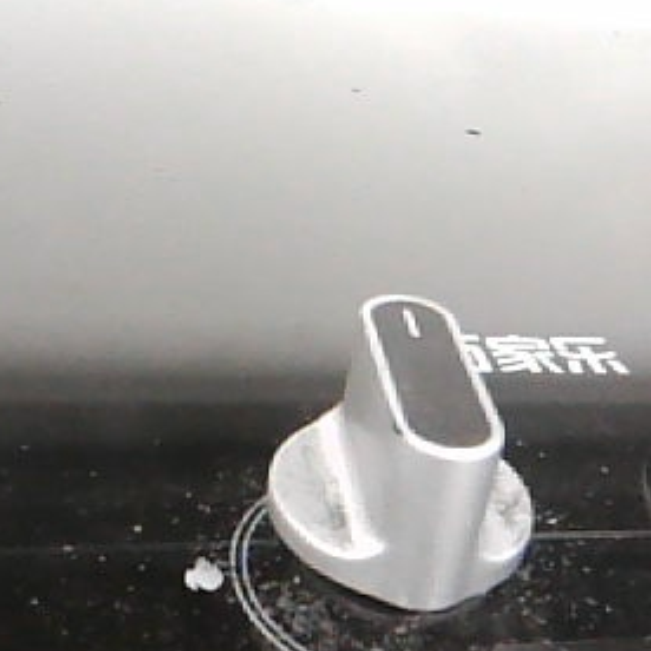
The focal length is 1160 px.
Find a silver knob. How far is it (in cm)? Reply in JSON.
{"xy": [395, 494], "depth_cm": 16.8}
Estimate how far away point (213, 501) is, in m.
0.207
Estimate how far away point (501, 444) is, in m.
0.164
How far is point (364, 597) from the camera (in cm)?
18.5
